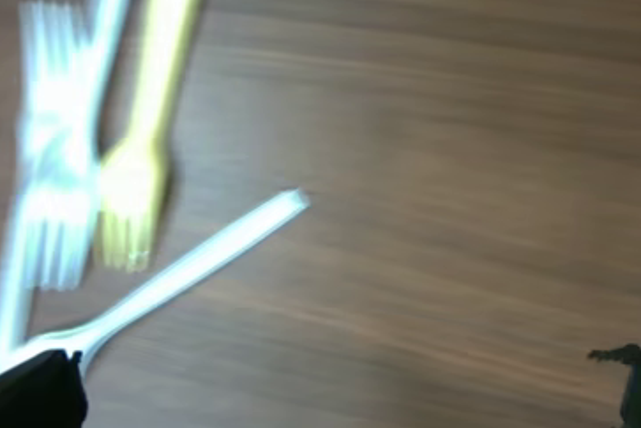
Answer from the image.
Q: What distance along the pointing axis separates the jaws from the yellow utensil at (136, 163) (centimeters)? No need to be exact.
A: 15 centimeters
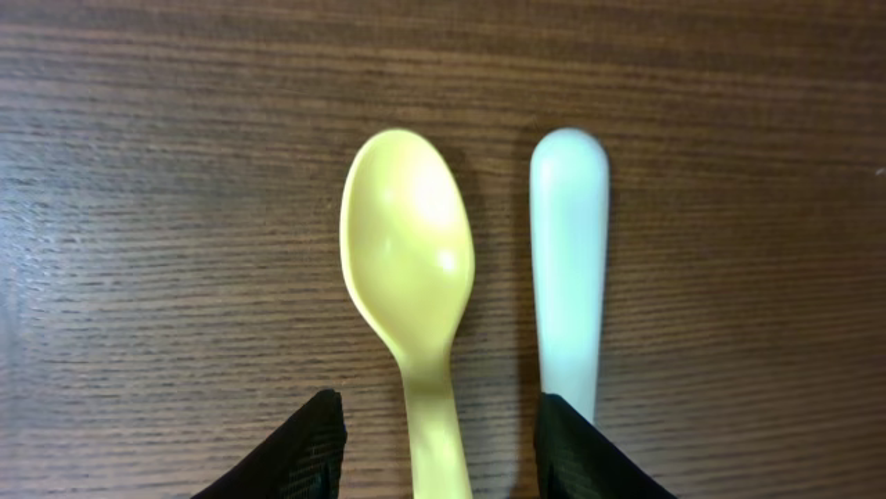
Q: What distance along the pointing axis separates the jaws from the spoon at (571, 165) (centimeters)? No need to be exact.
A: 4 centimeters
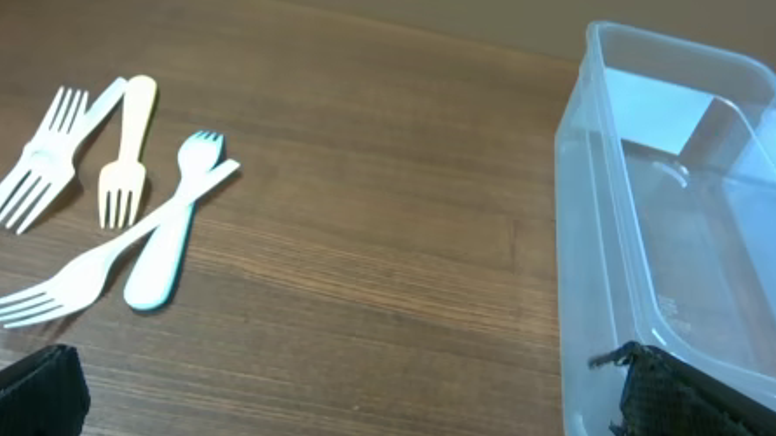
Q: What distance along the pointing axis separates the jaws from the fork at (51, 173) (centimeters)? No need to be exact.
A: 23 centimeters
